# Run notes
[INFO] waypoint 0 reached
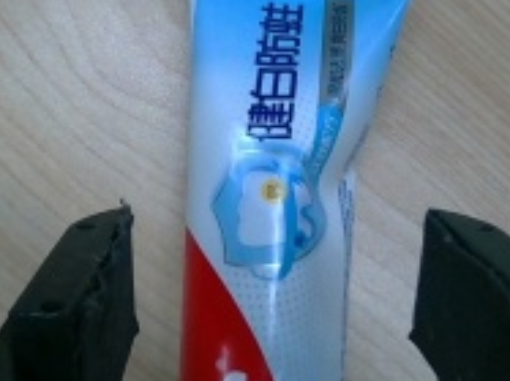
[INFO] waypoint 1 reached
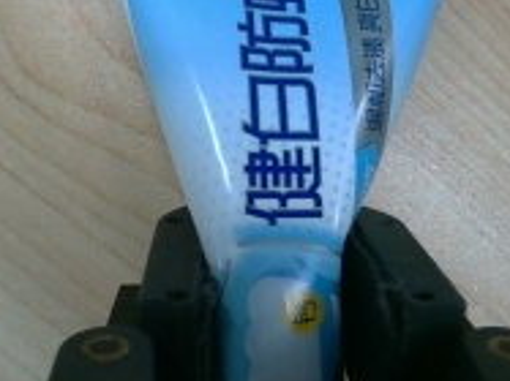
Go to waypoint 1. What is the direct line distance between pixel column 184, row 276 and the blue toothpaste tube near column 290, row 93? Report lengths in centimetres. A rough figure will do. Somewhere around 3 centimetres.
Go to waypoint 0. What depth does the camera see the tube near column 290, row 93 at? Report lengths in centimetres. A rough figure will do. Approximately 14 centimetres.
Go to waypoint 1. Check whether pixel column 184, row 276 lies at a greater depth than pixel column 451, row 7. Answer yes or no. No
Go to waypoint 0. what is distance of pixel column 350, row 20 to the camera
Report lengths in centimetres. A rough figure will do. Somewhere near 15 centimetres.
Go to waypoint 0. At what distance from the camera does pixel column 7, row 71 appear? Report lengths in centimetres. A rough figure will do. Pixel column 7, row 71 sits about 15 centimetres away.
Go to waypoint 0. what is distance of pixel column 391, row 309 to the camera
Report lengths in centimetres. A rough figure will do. Its depth is about 16 centimetres.
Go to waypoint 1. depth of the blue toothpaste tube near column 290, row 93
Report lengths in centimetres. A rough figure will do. The blue toothpaste tube near column 290, row 93 sits about 8 centimetres away.
